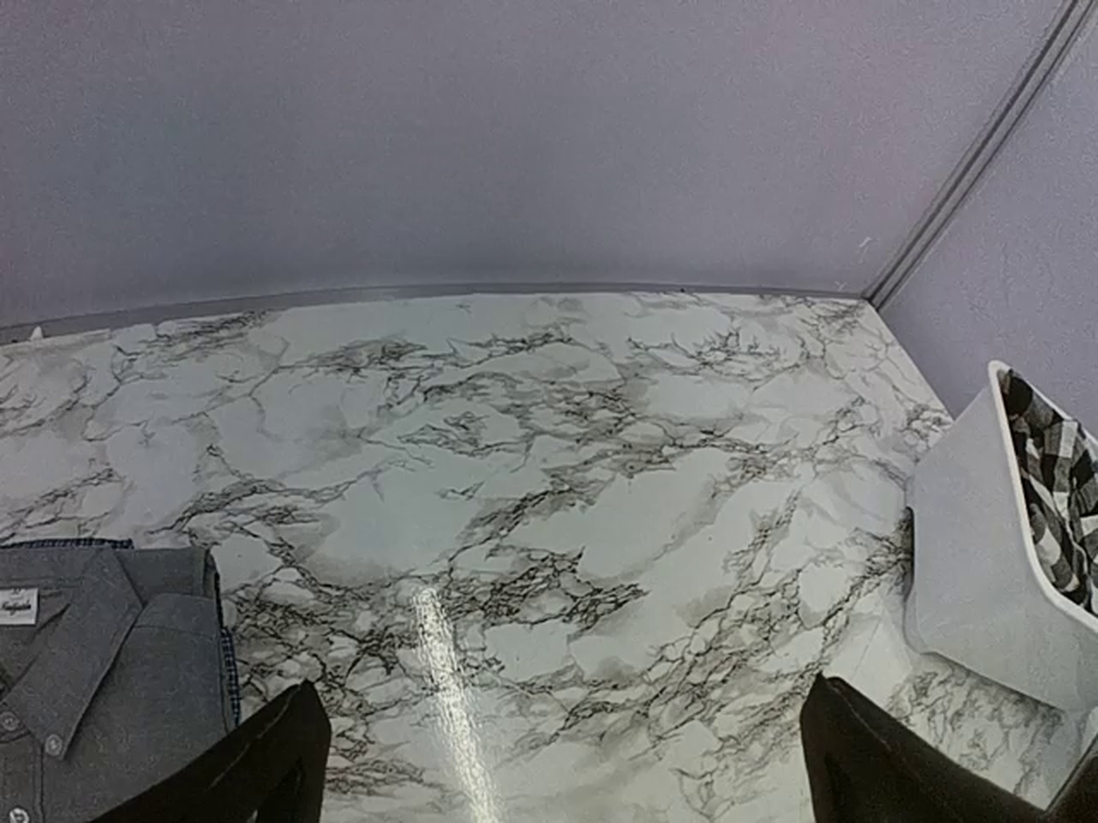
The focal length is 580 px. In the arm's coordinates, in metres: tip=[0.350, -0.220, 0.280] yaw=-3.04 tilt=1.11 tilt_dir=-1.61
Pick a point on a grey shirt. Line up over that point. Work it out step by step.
Grey shirt: pixel (112, 678)
Where the gripper would land: (443, 778)
Error right in the image ≈ -0.191 m
Error up in the image ≈ 0.016 m
Image right, in the arm's axes = (cos(yaw), sin(yaw)) = (cos(-3.04), sin(-3.04)) = (-0.995, -0.101)
Image up, in the arm's axes = (-sin(yaw), cos(yaw)) = (0.101, -0.995)
Move = error right · image right + error up · image up = -0.191 · (-0.995, -0.101) + 0.016 · (0.101, -0.995) = (0.192, 0.003) m
New position = tip + move = (0.350, -0.220) + (0.192, 0.003) = (0.542, -0.217) m
Distance to move = √(0.192² + 0.003²) = 0.192 m
Already lined up (within 0.02 m)? 0.192 ≥ 0.02, so no
